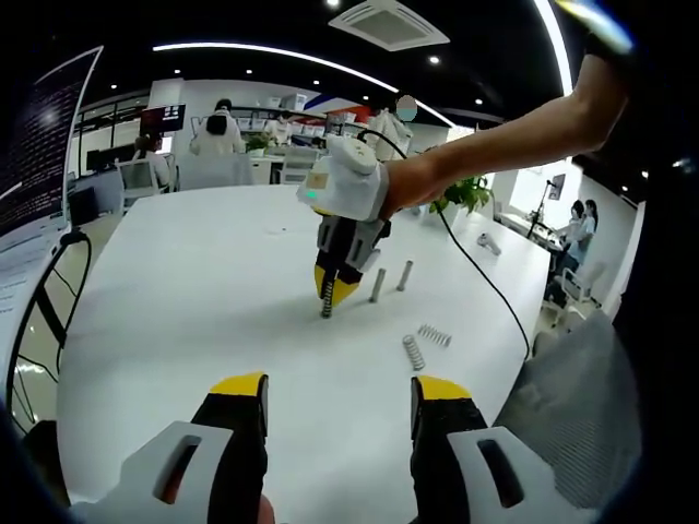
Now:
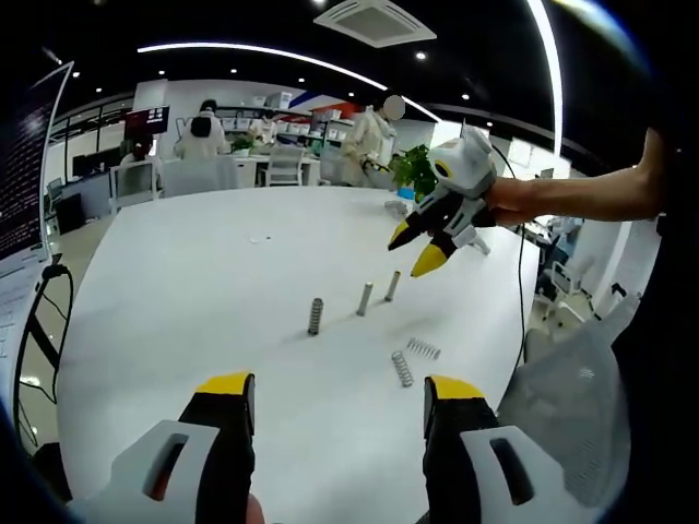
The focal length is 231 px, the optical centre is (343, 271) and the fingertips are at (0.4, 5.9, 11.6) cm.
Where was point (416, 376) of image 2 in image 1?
[427, 360]
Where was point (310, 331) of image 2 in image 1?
[323, 313]
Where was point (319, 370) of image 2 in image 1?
[330, 353]
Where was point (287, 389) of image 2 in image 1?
[298, 371]
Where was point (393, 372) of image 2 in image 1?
[404, 356]
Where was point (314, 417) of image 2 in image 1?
[323, 400]
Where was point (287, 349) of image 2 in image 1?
[300, 334]
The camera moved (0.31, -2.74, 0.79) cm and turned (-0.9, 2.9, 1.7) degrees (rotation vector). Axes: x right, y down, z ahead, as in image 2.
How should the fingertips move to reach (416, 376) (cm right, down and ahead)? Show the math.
Match in image 1: (427, 360)
Lens distortion: too large to triangulate
Depth by eye ~ 27.4 cm
Right of the camera ~ 9.7 cm
Down from the camera ~ 13.9 cm
Offset = (right, down, depth) - fingertips = (9.7, 13.9, 27.4) - (0.4, 5.9, 11.6) = (9.3, 8.0, 15.8) cm
Between the fingers? no
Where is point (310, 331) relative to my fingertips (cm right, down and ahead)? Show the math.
Match in image 1: (323, 313)
Lens distortion: small
Corrected for the turn = (323, 313) rotated by (0.9, -2.9, -1.7) degrees = (312, 310)
Parallax in y = 310 - 331 = -21 px
Pixels from centre = 310 - 271 = 39 px
Depth = (focal length * move down - pixels from centre * move ahead) / parallax = (231 * (-2.74) - 39 * 0.79) / (-21) = (-632.94 - 30.81) / (-21) = -663.75 / (-21) = 31.6 cm
Right of the camera ~ -4.7 cm
Down from the camera ~ 8.4 cm
Offset = (right, down, depth) - fingertips = (-4.7, 8.4, 31.6) - (0.4, 5.9, 11.6) = (-5.1, 2.5, 20.0) cm
Between the fingers? no
